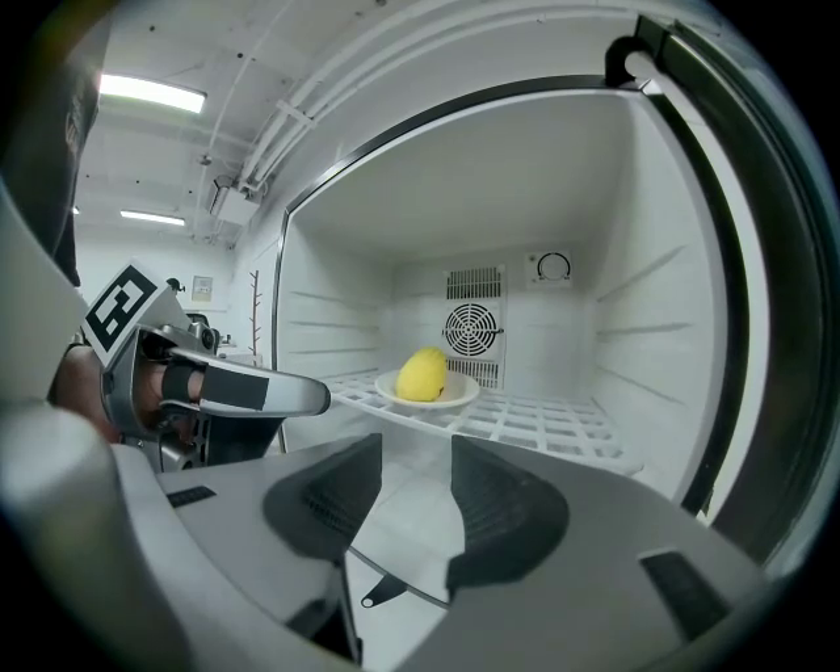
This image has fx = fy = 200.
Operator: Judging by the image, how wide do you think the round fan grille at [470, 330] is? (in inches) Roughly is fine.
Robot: 3 in
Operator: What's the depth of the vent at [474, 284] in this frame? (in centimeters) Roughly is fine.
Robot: 31 cm
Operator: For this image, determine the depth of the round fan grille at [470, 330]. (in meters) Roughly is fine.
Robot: 0.31 m
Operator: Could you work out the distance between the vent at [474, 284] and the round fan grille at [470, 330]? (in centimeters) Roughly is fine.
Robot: 7 cm
